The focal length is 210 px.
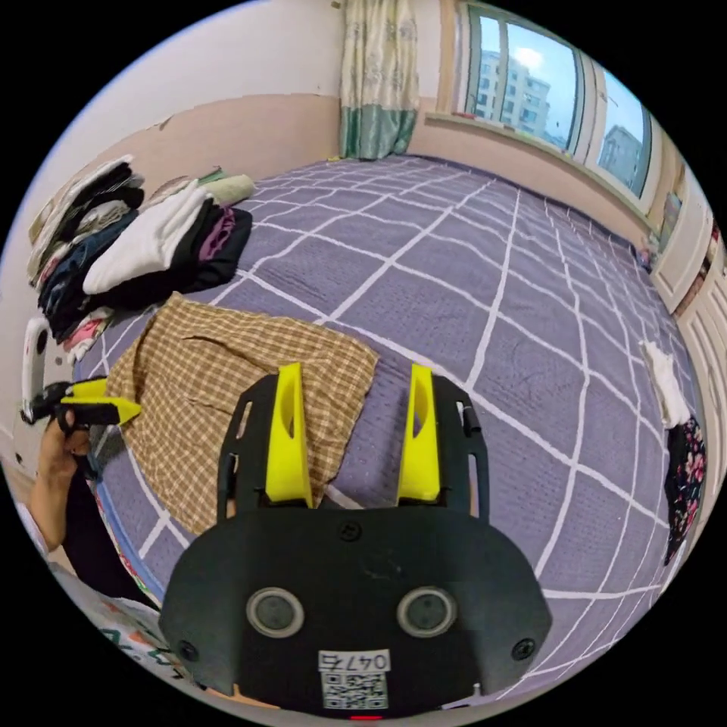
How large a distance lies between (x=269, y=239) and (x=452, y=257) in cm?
40.0

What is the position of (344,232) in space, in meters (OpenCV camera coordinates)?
(-0.046, -0.299, 0.413)

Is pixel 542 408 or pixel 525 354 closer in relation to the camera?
pixel 542 408

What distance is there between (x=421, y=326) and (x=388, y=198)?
55.0 cm

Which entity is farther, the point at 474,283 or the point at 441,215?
the point at 441,215

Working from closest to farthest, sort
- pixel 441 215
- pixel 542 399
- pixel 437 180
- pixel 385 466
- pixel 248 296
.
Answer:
pixel 385 466, pixel 542 399, pixel 248 296, pixel 441 215, pixel 437 180

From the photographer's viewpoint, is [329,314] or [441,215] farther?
[441,215]

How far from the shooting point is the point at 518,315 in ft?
1.005

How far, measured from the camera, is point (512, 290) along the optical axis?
0.340m

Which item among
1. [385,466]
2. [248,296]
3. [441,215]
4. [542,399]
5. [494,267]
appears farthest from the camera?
[441,215]

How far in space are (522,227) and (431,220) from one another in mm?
407

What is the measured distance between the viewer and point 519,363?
257 millimetres

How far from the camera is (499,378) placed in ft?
0.805

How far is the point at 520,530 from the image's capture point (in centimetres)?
15.3

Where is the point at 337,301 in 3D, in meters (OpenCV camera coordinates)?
(-0.042, -0.098, 0.303)

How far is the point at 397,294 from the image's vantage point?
314 millimetres

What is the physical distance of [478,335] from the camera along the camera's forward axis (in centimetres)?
28.0

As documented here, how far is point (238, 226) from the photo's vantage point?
39.6cm

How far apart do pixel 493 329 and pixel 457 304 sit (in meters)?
0.069

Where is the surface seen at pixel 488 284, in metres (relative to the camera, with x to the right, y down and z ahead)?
(0.228, -0.155, 0.341)

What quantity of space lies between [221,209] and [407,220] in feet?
1.512

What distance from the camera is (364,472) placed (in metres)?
0.191

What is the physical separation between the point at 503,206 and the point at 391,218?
2.082ft
